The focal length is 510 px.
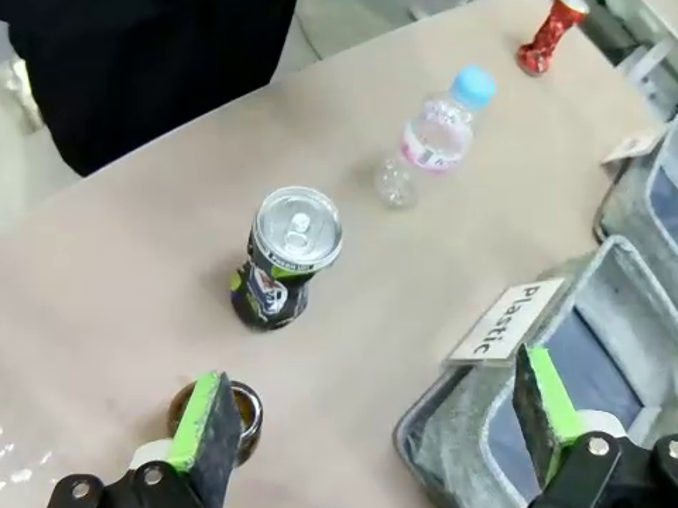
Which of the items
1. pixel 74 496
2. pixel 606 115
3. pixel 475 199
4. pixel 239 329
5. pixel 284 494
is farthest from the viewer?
pixel 606 115

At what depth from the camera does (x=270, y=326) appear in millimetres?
395

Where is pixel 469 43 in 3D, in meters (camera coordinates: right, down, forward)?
(0.177, -0.287, 0.642)

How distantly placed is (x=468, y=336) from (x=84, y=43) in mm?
448

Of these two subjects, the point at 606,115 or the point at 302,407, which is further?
the point at 606,115

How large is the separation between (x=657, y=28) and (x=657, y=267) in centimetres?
260.2

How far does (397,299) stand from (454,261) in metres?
0.077

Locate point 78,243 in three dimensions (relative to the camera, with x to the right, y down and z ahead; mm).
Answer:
(-213, -7, 383)

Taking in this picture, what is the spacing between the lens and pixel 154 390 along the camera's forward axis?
14.23 inches

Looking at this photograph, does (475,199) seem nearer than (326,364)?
No

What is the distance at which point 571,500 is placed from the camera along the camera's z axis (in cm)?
8.0

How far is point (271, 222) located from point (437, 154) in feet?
0.543

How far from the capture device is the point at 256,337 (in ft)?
1.320

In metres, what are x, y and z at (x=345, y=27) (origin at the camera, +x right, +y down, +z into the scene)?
(0.022, -0.928, 1.961)

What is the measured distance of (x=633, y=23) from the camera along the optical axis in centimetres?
238.1

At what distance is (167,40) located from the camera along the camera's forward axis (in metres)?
0.431

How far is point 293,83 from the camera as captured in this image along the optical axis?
0.515 metres

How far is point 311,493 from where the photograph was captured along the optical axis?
0.368 meters

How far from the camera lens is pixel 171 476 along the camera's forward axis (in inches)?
3.95

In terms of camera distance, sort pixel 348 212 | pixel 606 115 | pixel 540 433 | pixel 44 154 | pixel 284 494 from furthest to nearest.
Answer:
pixel 44 154
pixel 606 115
pixel 348 212
pixel 284 494
pixel 540 433

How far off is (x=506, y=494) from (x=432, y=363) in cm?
15.6

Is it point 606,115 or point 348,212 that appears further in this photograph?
point 606,115

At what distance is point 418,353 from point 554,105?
1.400ft
